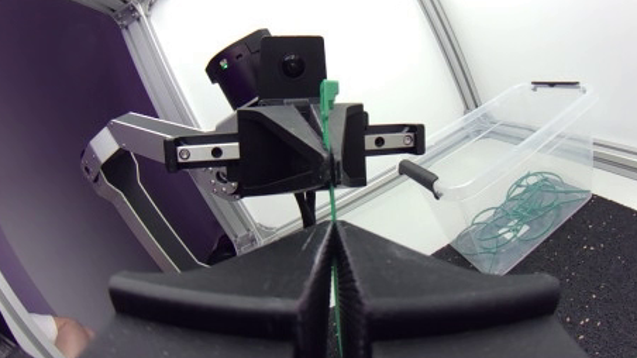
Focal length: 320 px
Query: So how far away from us is the point at (286, 51) in this picture (mm)? Number only.
Result: 200
Query: which one is more distant the point at (485, 182) or the point at (193, 9)
Result: point at (193, 9)
Query: I want to know how far the point at (460, 148) is from the point at (433, 286). (in mm) Number only.
Result: 484
Query: How far off is the point at (97, 254) from whoever took this picture (mm)? Number only.
Result: 1476
Query: is the point at (460, 148) closer than 820 millimetres to the camera
Reply YES or NO.
Result: YES
